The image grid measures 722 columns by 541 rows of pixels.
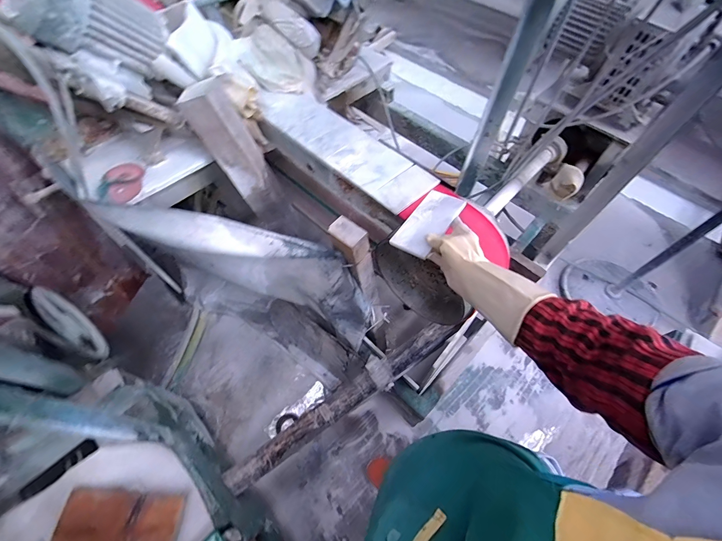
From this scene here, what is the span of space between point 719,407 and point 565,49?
3.241 ft

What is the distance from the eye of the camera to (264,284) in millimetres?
1006

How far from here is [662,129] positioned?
644mm

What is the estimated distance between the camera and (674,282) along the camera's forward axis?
4.657ft

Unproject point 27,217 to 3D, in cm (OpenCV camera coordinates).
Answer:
(-104.1, -16.5, 101.8)

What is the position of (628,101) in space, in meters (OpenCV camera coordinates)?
(0.699, -0.441, 0.846)

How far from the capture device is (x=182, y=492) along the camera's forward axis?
0.69m

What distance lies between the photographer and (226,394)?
116.4 cm

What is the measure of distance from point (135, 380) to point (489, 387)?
1131mm

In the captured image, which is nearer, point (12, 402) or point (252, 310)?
point (12, 402)

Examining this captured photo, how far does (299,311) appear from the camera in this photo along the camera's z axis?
44.77 inches

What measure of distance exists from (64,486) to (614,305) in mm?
1883

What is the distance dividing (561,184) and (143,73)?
42.69 inches

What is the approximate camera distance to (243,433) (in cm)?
110.4

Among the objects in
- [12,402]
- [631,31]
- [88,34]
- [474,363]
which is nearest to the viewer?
[12,402]

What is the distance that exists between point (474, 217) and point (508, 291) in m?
0.31

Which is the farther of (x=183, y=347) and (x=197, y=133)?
(x=183, y=347)

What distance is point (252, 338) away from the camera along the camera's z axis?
4.175 ft

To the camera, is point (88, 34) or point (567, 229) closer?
point (88, 34)

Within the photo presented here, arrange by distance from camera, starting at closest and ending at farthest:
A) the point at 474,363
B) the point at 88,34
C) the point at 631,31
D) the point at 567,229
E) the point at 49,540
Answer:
the point at 88,34 < the point at 49,540 < the point at 631,31 < the point at 567,229 < the point at 474,363

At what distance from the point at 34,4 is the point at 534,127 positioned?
3.827 ft

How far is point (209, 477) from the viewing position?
0.73 m

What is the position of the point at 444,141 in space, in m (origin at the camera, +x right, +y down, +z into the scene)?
(0.316, -0.489, 1.234)
